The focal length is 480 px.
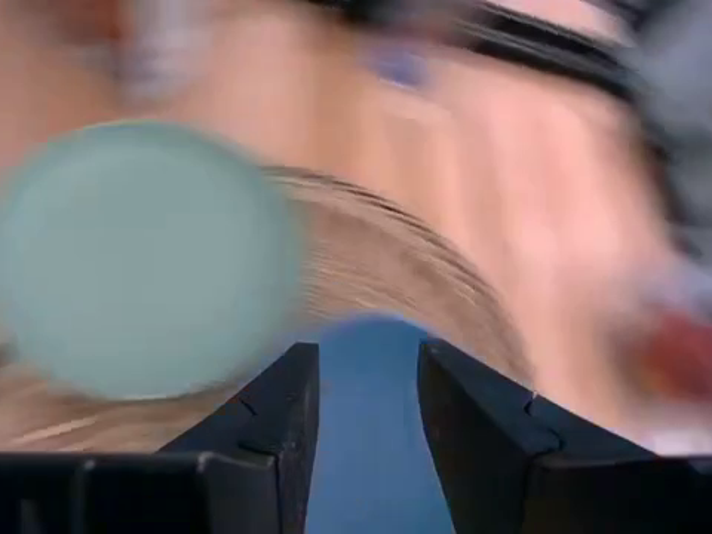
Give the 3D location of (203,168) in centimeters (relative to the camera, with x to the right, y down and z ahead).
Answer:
(-11.5, -7.4, 35.7)

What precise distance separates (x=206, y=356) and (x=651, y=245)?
485mm

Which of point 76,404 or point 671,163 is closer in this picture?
point 76,404

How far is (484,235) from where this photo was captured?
1.511ft

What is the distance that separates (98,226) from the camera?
0.317m

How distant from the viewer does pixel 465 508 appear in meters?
0.084

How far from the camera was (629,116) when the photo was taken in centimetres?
62.0

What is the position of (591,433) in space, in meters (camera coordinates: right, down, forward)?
(0.031, 0.022, 0.065)

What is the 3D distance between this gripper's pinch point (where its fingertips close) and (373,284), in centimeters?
27.6

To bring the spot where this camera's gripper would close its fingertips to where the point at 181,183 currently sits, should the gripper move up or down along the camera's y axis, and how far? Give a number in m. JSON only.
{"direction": "up", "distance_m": 0.082}

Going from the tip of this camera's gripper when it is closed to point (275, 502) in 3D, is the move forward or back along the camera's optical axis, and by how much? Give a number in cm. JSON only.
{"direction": "back", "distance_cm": 5.0}

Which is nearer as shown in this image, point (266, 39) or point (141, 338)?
point (141, 338)

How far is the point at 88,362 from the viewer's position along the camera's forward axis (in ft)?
0.916

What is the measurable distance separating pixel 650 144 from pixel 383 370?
48.4cm

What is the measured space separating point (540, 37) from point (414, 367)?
516 millimetres

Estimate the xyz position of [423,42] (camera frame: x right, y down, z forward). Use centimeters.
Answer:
(7.8, -26.2, 56.7)

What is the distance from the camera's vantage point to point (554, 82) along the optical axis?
2.037 ft

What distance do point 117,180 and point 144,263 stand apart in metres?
0.069

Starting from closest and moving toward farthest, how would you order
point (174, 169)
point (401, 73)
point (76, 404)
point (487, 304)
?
point (76, 404) → point (174, 169) → point (487, 304) → point (401, 73)

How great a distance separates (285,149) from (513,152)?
0.847 ft

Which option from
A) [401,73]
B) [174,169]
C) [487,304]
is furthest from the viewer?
[401,73]

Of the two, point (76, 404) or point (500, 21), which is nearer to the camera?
point (76, 404)

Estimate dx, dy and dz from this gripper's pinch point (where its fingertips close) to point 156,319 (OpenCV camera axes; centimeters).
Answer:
(-13.5, 1.5, 19.7)

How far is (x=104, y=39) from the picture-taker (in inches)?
15.45

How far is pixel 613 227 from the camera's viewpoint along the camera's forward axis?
0.530 meters

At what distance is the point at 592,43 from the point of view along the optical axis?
2.123ft

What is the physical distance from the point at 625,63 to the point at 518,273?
37.7 centimetres
